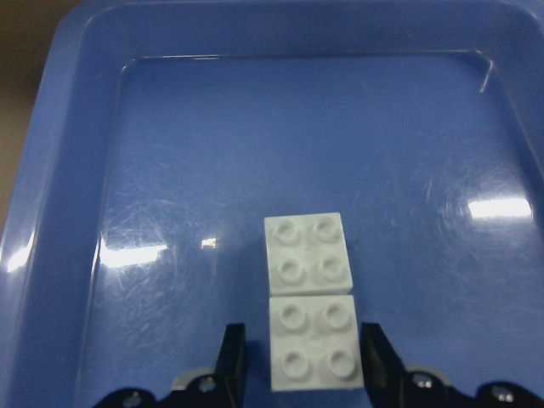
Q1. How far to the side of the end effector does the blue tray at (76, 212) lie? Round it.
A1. Left 10 cm.

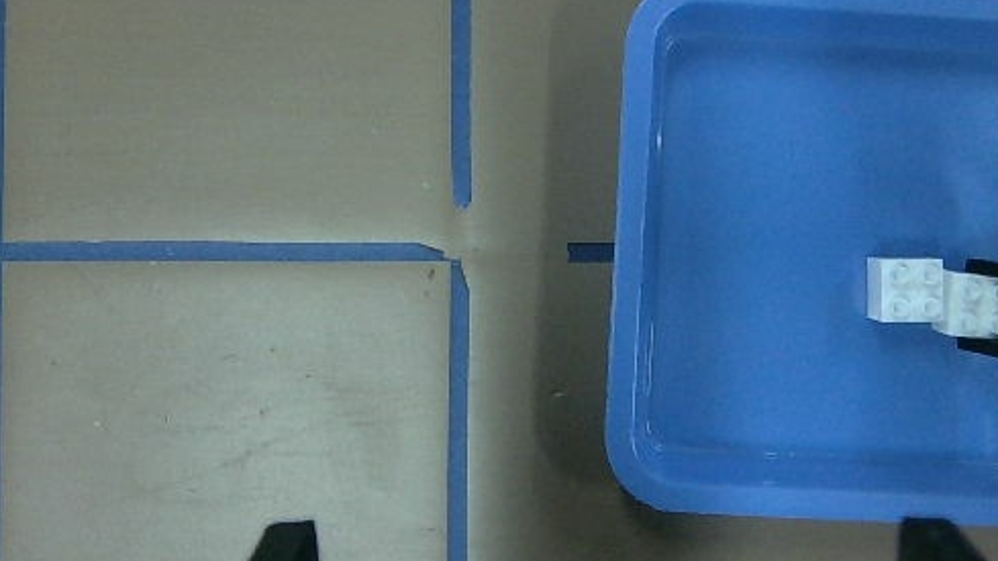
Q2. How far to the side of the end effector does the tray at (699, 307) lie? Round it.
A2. Right 7 cm.

